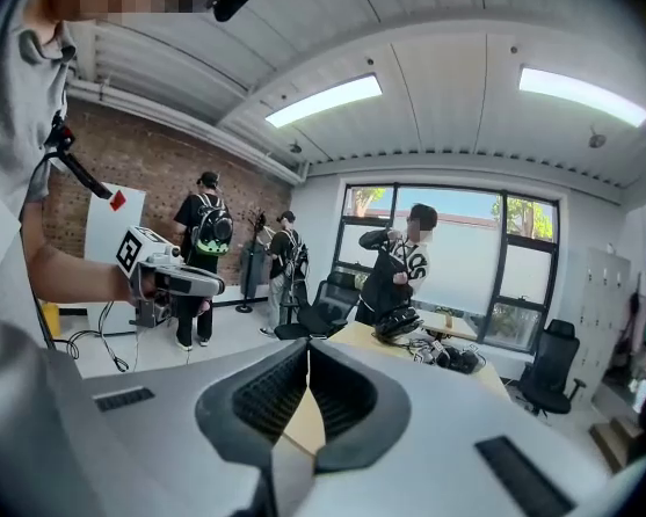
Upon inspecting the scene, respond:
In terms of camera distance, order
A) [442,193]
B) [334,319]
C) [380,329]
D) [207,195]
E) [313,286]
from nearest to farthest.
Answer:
[380,329] < [207,195] < [334,319] < [442,193] < [313,286]

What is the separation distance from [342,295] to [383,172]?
201.8cm

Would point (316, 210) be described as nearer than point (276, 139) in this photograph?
No

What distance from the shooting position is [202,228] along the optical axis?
50.18 inches

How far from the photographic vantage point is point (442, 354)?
0.730 meters

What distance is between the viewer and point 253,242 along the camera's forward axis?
2716 millimetres

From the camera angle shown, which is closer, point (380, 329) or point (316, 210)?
point (380, 329)

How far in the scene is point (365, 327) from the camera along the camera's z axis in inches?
47.79

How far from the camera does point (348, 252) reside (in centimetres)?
319.3

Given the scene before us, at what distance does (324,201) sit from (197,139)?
2315 millimetres

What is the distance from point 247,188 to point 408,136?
2563mm

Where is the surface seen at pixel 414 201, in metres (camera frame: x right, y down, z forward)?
(1.504, -0.924, 2.626)

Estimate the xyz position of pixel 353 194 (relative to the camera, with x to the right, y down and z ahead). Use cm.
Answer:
(57.0, -119.4, 313.0)

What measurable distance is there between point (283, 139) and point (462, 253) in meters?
3.228

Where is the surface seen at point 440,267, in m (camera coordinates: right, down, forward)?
(1.781, 0.140, 2.421)

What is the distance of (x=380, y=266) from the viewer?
1.317 m

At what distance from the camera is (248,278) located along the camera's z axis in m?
2.751

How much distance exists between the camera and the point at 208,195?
140.7 cm

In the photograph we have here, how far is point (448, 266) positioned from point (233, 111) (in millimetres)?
3550

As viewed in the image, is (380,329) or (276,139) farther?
(276,139)

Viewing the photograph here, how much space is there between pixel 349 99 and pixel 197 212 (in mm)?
1630

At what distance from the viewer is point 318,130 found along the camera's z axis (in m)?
2.101

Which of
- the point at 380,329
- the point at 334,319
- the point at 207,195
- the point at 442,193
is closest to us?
the point at 380,329
